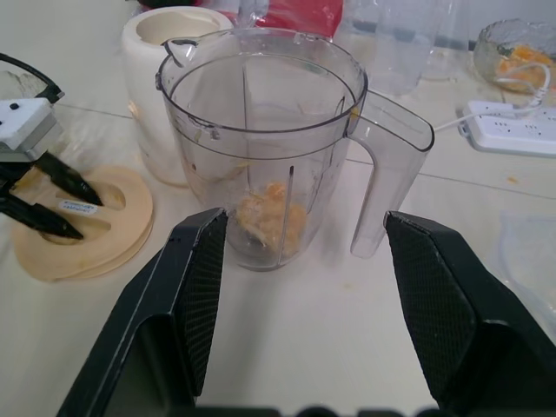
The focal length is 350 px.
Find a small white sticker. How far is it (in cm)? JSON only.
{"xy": [85, 208], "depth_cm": 32.9}
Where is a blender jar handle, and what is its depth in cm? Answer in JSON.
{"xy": [396, 138], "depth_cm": 19.7}
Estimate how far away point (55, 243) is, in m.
0.313
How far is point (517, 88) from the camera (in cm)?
52.2
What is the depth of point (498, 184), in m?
0.401
